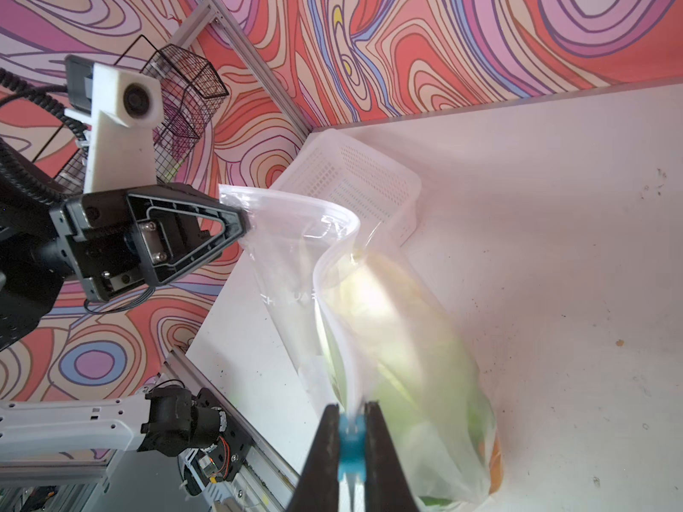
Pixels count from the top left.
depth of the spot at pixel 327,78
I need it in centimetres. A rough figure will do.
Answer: 77 centimetres.
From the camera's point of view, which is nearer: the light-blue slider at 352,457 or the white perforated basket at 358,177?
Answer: The light-blue slider.
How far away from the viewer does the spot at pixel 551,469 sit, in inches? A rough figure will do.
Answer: 12 inches.
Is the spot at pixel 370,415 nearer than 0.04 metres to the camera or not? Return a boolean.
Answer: False
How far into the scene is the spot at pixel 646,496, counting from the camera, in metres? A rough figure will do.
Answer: 0.25 metres.
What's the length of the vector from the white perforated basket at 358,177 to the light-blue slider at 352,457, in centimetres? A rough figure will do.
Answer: 64 centimetres.
